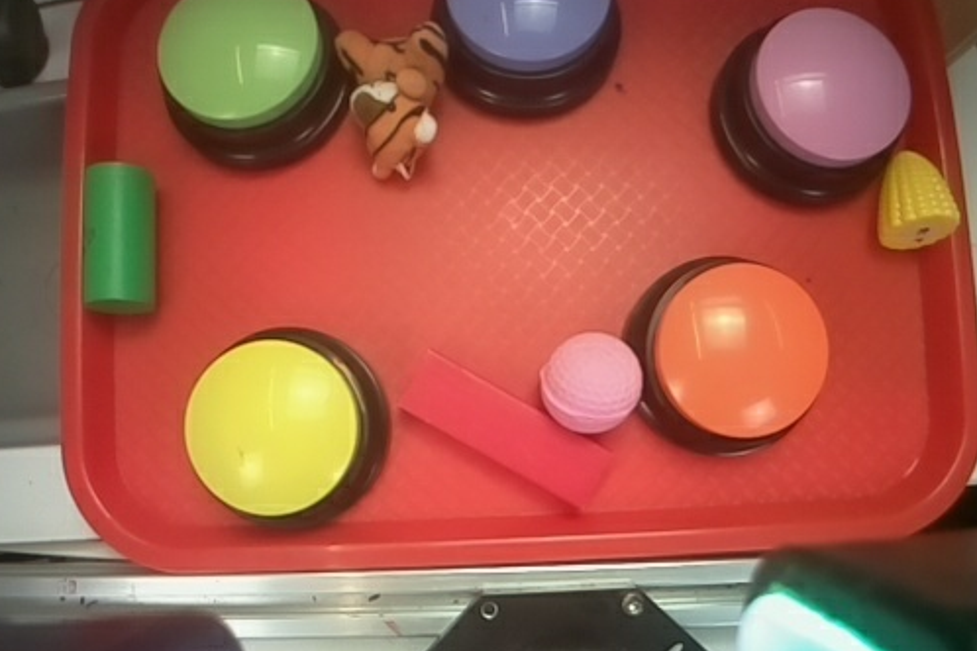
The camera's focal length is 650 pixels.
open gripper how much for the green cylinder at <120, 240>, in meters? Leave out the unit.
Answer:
0.029
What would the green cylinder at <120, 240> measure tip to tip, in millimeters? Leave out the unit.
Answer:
63
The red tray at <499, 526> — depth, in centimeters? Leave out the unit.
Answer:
28.0
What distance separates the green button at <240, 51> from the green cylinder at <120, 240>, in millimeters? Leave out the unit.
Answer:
92
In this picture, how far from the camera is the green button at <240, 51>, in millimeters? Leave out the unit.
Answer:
257
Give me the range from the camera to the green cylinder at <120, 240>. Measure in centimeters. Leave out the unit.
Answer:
26.2
